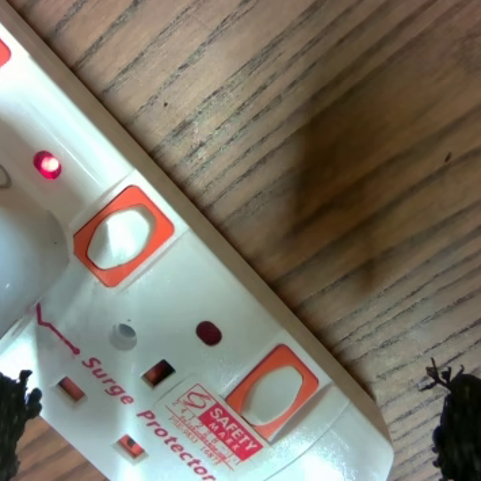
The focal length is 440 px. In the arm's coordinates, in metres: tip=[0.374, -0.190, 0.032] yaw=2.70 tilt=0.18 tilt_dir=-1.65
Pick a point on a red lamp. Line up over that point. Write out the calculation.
Red lamp: pixel (49, 165)
Spot straight below the gripper: (239, 359)
Error right in the image ≈ -0.044 m
Error up in the image ≈ 0.047 m
Image right, in the arm's axes = (cos(yaw), sin(yaw)) = (cos(2.70), sin(2.70)) = (-0.904, 0.427)
Image up, in the arm's axes = (-sin(yaw), cos(yaw)) = (-0.427, -0.904)
Move = error right · image right + error up · image up = -0.044 · (-0.904, 0.427) + 0.047 · (-0.427, -0.904) = (0.020, -0.061) m
Goal = tip + move = (0.374, -0.190) + (0.020, -0.061) = (0.394, -0.251) m
Distance to move = √(0.020² + (-0.061)²) = 0.064 m
Lined up before moving (within 0.02 m)? 0.064 ≥ 0.02, so no
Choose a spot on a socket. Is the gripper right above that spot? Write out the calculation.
Socket: pixel (145, 359)
Spot straight below the gripper: (239, 359)
Error right in the image ≈ -0.023 m
Error up in the image ≈ -0.001 m
Image right, in the arm's axes = (cos(yaw), sin(yaw)) = (cos(2.70), sin(2.70)) = (-0.904, 0.427)
Image up, in the arm's axes = (-sin(yaw), cos(yaw)) = (-0.427, -0.904)
Move = error right · image right + error up · image up = -0.023 · (-0.904, 0.427) + (-0.001) · (-0.427, -0.904) = (0.021, -0.009) m
Goal = tip + move = (0.374, -0.190) + (0.021, -0.009) = (0.395, -0.199) m
Distance to move = √(0.021² + (-0.009)²) = 0.023 m
Lined up (within 0.02 m)? 0.023 ≥ 0.02, so no
